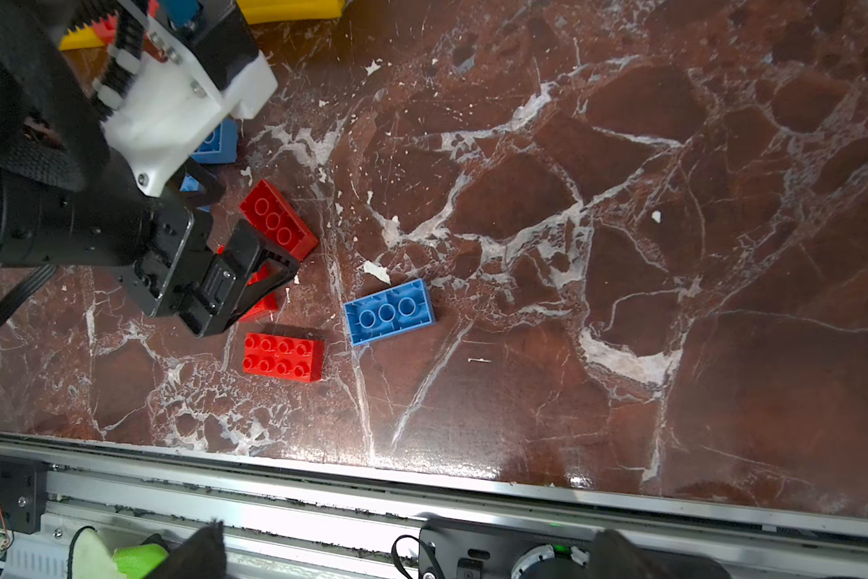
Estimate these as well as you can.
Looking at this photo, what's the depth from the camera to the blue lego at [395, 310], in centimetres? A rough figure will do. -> 28
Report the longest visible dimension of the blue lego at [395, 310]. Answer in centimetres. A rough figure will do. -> 7
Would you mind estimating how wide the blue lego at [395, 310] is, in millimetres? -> 33
